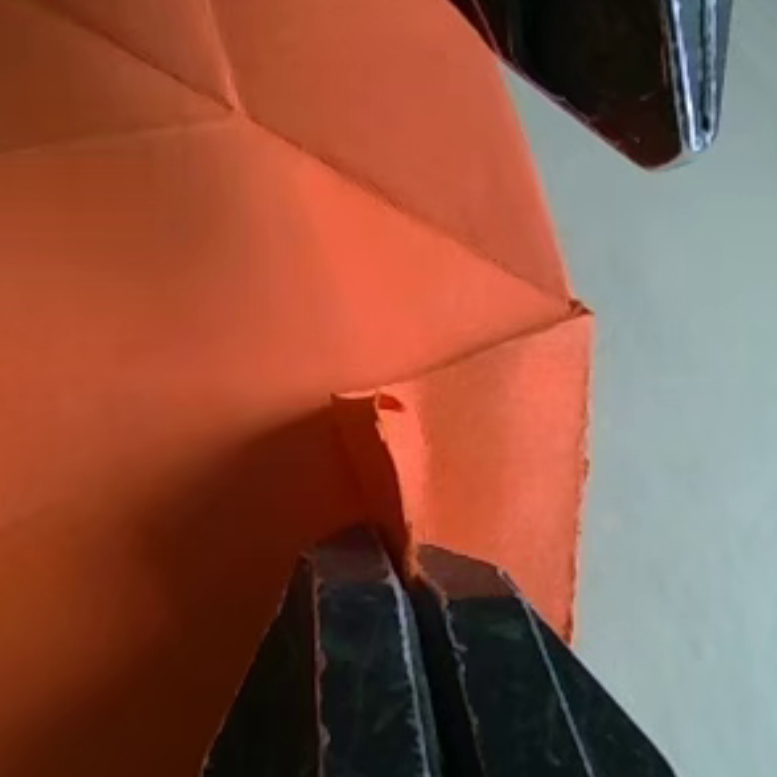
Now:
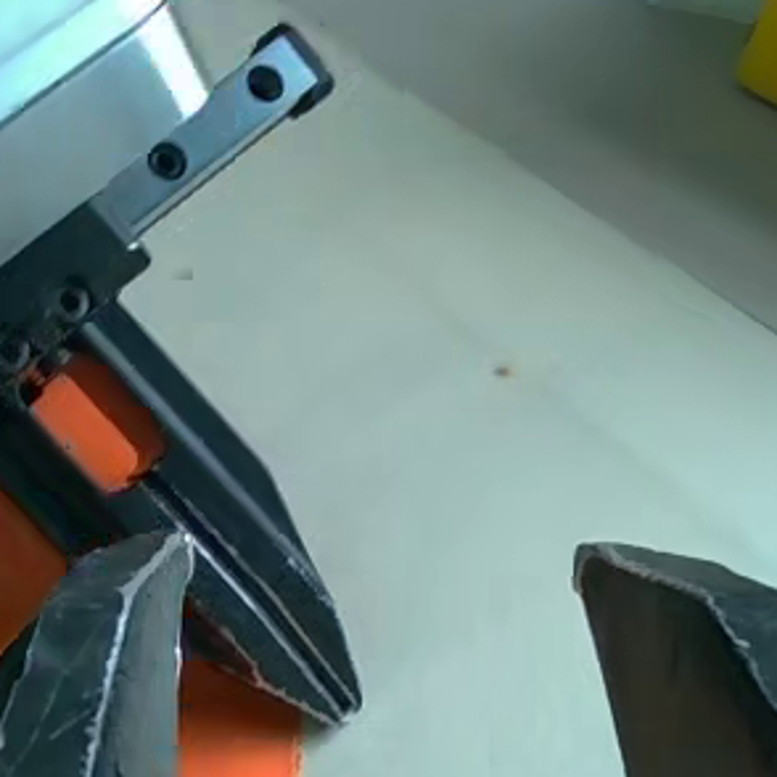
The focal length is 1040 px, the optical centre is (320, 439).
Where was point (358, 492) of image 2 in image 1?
[631, 198]
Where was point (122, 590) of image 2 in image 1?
on the gripper
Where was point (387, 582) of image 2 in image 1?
[660, 302]
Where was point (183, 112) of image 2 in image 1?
out of view
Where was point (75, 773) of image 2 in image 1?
on the gripper
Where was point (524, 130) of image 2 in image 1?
out of view
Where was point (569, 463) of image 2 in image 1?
out of view
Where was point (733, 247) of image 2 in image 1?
out of view
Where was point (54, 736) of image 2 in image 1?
on the gripper
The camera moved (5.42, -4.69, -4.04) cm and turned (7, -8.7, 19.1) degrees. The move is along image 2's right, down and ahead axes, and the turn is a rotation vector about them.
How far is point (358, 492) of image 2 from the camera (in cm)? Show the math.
In image 1: (631, 198)
Lens distortion: small
Without the rotation = (631, 198) rotated by (-7, 8.7, -19.1) degrees = (719, 201)
Shift in x = 719 - 358 = 361 px
Pixels from centre = 719 - 320 = 399 px
Depth = (focal length × move right - pixels from centre × move ahead) / shift = (1040 × 5.42 - 399 × (-4.04)) / 361 = (5636.8 - (-1611.96)) / 361 = 7248.76 / 361 = 20.1 cm
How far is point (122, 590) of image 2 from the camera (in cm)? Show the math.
In image 1: it moves with the camera, so can't triangulate
Depth by eye ≈ 8.0 cm
